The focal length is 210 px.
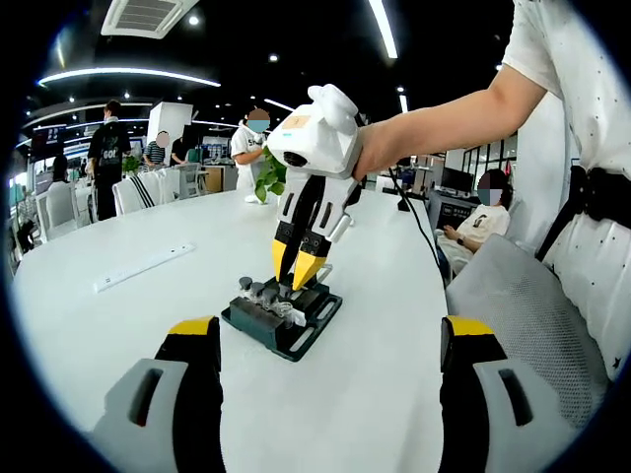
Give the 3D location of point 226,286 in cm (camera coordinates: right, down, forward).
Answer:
(-18.0, 9.9, 34.1)

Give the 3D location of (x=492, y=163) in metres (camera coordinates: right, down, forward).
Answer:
(3.653, -1.501, 3.251)

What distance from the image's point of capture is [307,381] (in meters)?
0.19

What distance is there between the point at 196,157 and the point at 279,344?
11.813ft

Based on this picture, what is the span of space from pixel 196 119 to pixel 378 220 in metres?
5.84

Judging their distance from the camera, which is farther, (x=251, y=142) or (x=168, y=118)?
(x=168, y=118)

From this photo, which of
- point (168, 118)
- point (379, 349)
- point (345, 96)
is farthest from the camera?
point (168, 118)

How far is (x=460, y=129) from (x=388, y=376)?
30.9cm

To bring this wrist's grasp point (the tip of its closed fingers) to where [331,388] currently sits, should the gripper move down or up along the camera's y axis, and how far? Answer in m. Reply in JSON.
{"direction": "down", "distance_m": 0.116}

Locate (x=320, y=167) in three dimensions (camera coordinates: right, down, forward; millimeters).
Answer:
(-4, -60, 186)

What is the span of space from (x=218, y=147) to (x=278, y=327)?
632.0cm

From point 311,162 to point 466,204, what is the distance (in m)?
2.67

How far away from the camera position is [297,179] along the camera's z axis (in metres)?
0.23

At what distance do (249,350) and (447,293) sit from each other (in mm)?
393

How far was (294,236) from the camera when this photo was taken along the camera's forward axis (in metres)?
0.23

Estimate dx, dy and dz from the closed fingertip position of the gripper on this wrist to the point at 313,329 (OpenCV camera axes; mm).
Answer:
(-20, 81, 158)

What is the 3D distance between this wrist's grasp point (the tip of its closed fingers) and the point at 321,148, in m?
0.14

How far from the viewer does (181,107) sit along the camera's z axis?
3660 millimetres

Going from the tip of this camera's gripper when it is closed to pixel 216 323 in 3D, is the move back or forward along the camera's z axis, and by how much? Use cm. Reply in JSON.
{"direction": "back", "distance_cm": 2.2}

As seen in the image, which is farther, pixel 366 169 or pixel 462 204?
pixel 462 204

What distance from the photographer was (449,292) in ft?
1.23

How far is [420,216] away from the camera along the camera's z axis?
102.6 centimetres

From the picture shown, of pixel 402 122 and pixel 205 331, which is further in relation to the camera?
pixel 402 122

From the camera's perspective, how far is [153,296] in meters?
0.26

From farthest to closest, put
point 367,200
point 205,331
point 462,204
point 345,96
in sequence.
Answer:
point 462,204
point 367,200
point 345,96
point 205,331

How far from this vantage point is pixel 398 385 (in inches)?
7.30

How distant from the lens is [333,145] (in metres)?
0.17
